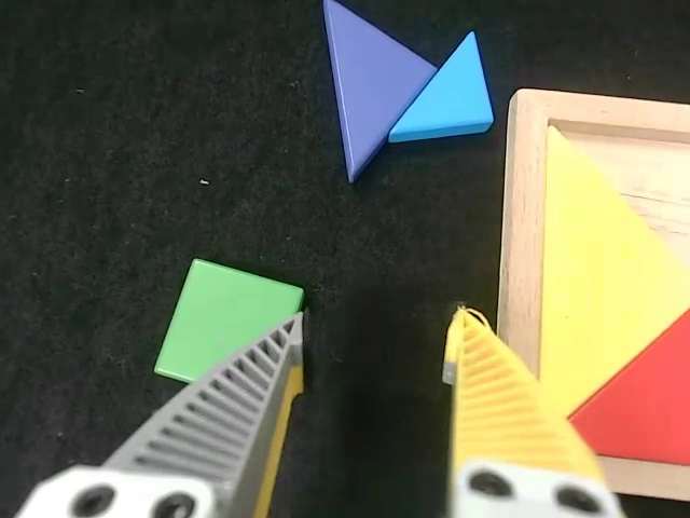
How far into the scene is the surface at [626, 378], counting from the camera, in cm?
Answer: 14.5 cm.
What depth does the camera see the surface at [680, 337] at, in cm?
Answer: 14.8 cm.
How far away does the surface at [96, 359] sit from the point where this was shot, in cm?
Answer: 15.1 cm.
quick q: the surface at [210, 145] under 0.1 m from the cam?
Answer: No.
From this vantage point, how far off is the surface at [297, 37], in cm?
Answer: 17.6 cm.
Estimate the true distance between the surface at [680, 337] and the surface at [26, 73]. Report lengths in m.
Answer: 0.232 m.
